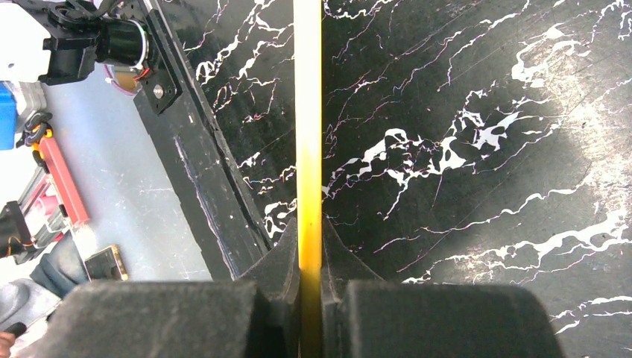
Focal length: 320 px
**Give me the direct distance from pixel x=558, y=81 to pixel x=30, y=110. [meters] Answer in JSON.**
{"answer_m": 0.899}

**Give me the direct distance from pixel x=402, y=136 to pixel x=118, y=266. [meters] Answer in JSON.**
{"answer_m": 0.646}

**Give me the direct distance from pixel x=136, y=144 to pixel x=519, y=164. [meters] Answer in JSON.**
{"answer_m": 0.549}

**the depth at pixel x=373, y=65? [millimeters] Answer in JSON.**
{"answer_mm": 299}

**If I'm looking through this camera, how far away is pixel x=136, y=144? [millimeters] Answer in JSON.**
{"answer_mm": 542}

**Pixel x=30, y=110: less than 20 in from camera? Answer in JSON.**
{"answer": false}

